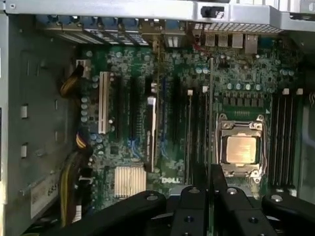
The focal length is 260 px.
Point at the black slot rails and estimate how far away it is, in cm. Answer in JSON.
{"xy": [286, 135], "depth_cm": 38.1}
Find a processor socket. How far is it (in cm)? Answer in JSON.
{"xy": [241, 149], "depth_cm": 37.4}
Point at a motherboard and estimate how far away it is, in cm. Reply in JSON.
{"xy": [259, 72], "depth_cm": 37.7}
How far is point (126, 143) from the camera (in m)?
0.37
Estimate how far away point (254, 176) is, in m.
0.38
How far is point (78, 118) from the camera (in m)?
0.37
